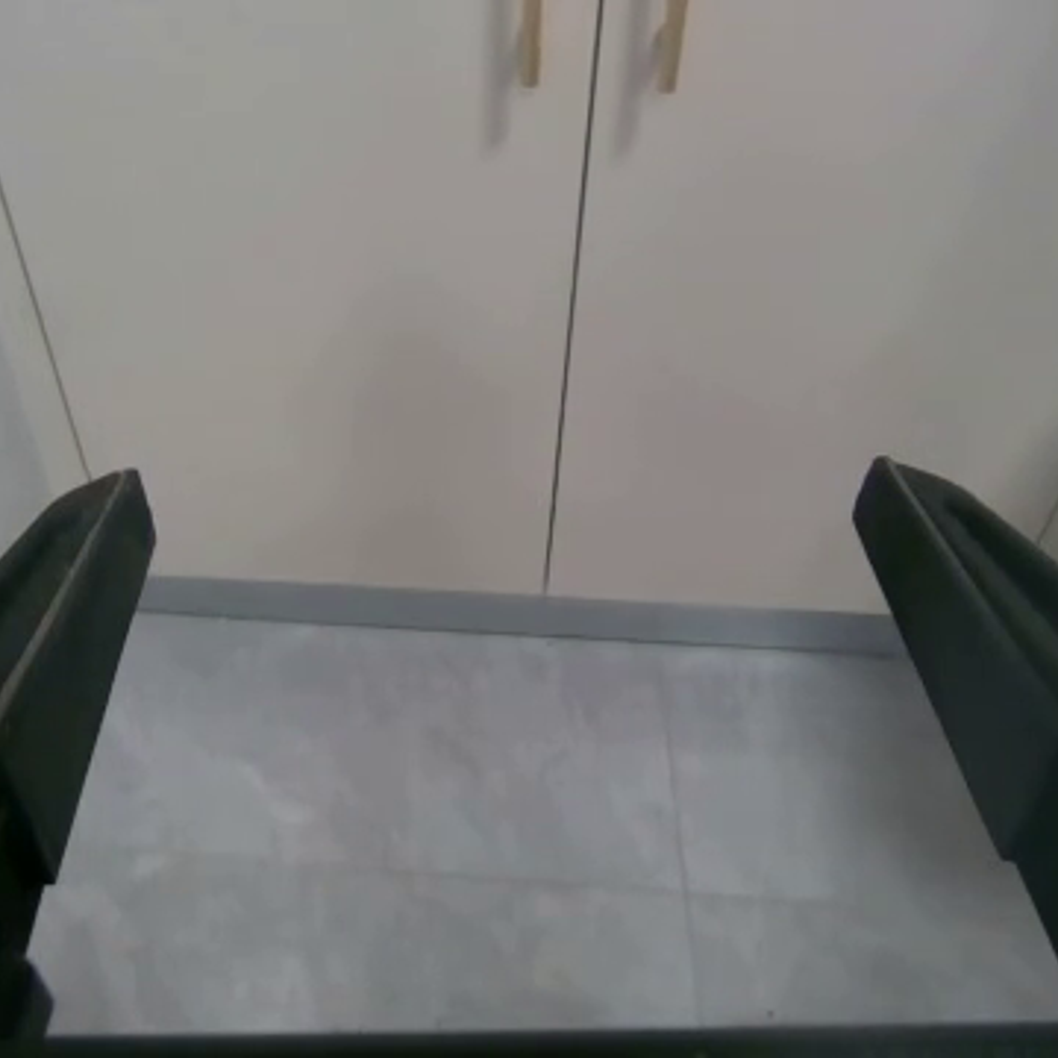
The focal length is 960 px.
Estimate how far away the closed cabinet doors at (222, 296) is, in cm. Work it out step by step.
Physical size ≈ 39.0 cm
Endpoints: (33, 296), (568, 296)
Size in pixels = 568 − 33 = 535 px
Depth = focal length × physical size ÷ size in pixels = 960 × 39.0 ÷ 535 = 70.0 cm
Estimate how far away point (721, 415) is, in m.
0.74
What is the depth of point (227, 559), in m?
0.89
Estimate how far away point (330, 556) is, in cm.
87.7
